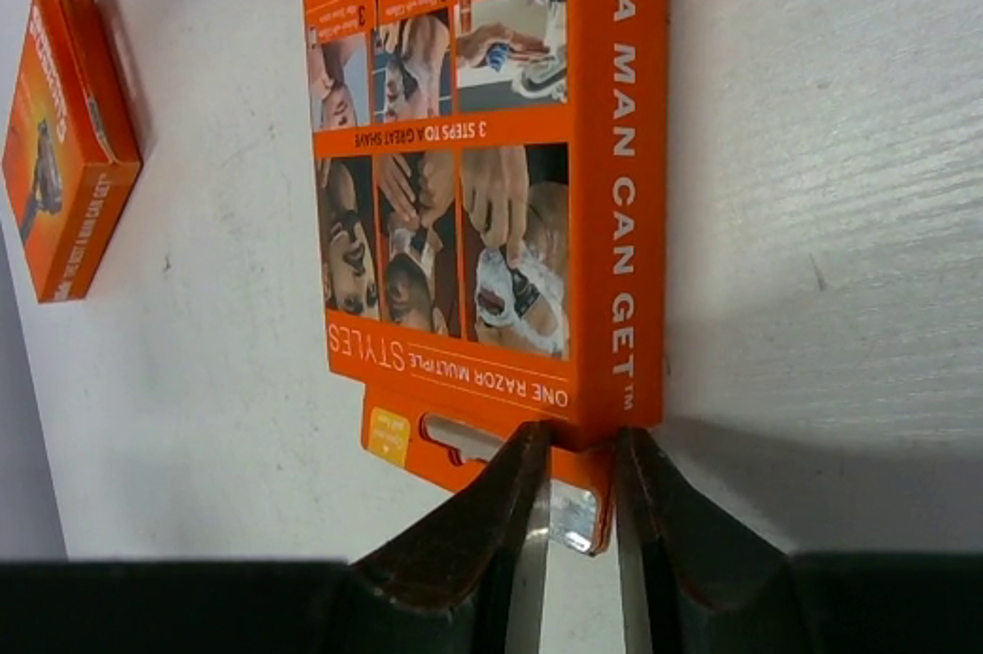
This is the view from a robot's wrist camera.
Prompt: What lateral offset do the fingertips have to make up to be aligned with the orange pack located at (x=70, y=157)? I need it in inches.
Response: 9.9 inches to the left.

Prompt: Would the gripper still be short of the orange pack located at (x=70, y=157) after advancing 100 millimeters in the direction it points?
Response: Yes.

